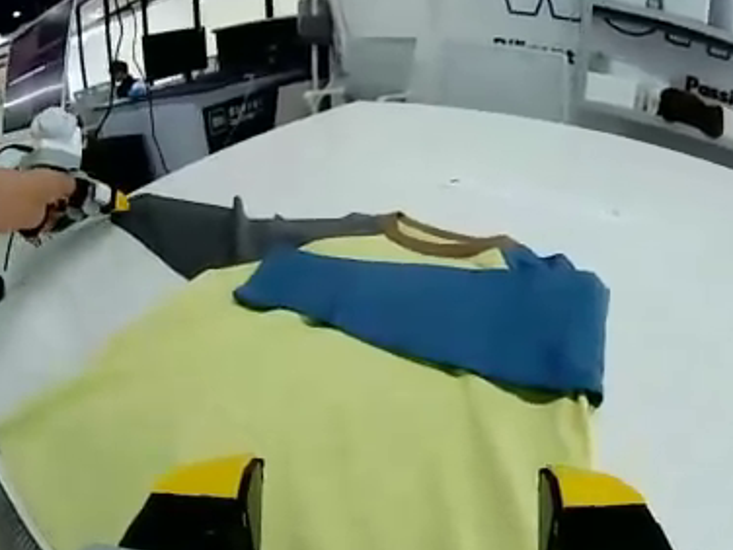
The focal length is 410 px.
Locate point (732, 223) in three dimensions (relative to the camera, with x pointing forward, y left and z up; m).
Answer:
(0.456, -0.573, 0.084)

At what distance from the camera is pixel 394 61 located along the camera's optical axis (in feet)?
7.004

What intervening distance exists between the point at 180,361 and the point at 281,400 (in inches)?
3.45

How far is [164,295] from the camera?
0.348 metres

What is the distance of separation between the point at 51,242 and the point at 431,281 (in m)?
0.529

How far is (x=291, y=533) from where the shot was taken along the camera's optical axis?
6.72 inches

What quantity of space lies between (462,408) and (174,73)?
9.851 ft

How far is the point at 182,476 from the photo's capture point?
0.283 feet

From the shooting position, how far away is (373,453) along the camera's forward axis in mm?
211

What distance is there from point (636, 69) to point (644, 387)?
86.35 inches

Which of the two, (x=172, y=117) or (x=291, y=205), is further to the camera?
(x=172, y=117)

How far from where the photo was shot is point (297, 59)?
249.0 cm

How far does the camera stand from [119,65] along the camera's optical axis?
357.1 cm

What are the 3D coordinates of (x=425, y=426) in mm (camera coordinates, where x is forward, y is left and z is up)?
(225, -34, -87)

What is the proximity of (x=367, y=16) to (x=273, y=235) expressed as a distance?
2.384m

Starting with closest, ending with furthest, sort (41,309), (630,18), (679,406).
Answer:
(679,406) < (41,309) < (630,18)

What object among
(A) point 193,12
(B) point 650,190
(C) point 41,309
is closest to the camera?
(C) point 41,309

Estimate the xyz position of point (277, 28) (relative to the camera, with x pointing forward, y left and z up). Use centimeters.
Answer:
(293.9, 75.5, 205.1)

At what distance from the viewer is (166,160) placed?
220.2 cm

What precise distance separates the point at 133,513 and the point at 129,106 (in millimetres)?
2637

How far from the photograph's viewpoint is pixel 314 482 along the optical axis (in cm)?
19.6

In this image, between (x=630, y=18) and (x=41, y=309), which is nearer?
(x=41, y=309)

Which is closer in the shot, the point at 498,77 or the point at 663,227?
the point at 663,227
